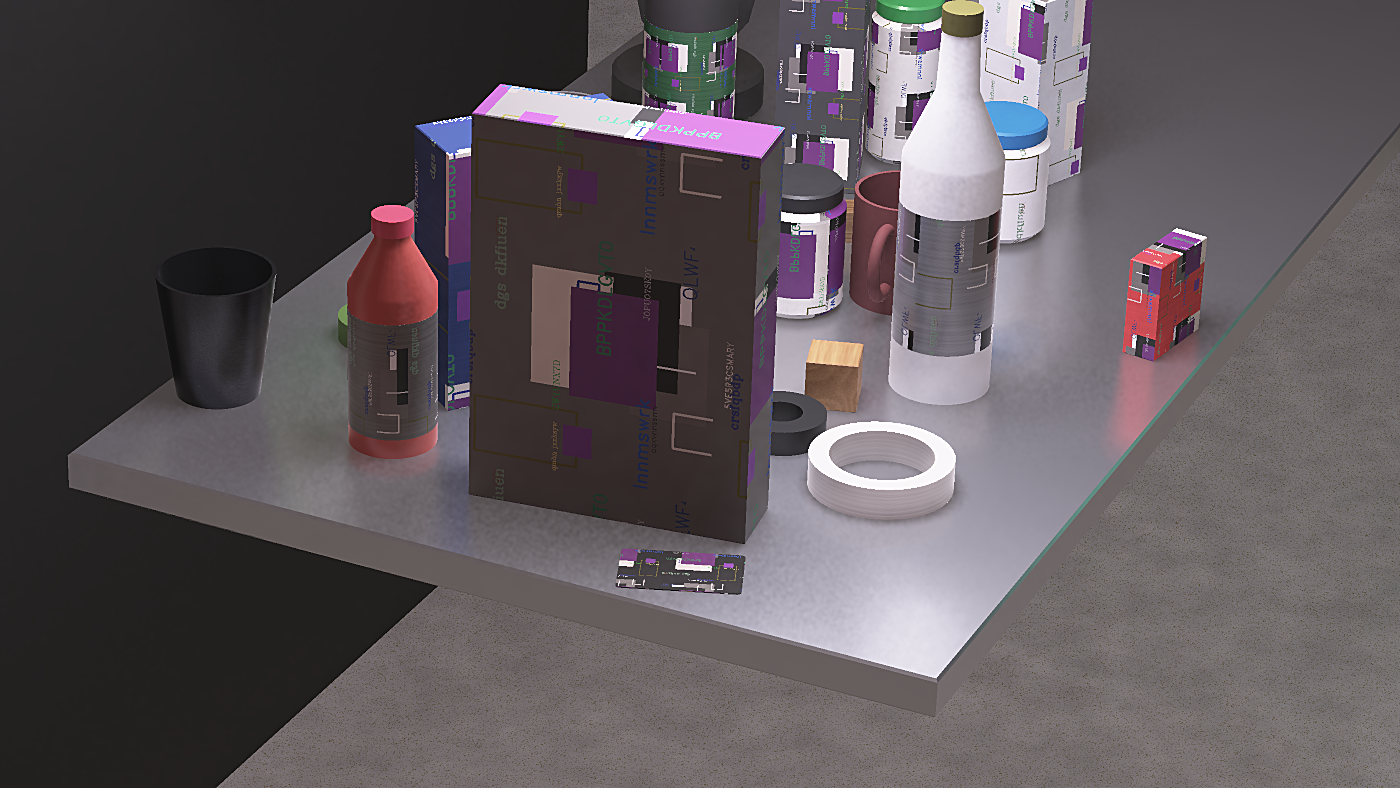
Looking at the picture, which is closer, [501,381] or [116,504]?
[501,381]

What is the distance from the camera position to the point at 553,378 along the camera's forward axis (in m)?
2.818

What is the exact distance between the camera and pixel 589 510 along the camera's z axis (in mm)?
2855

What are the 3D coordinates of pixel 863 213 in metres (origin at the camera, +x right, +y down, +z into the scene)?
(0.126, -0.139, 3.145)

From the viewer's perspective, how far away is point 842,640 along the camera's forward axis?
2.714 meters

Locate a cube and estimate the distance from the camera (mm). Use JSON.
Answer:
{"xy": [834, 374], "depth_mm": 3002}

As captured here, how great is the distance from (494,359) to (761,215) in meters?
0.231

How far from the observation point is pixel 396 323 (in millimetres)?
2877

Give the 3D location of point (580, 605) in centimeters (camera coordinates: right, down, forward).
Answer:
(-8.1, 14.4, 277.4)

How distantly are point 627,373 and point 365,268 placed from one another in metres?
0.216

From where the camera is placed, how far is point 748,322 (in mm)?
2752

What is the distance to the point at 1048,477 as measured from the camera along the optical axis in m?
2.932

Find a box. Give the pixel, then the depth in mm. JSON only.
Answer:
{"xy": [1164, 294], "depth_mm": 3088}

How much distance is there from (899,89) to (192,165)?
2.120 ft

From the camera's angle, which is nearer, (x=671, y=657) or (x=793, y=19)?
(x=793, y=19)

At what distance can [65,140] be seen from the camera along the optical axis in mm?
3386

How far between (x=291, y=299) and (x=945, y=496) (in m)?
0.578

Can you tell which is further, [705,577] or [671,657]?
[671,657]

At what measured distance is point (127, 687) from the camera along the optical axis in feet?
12.106
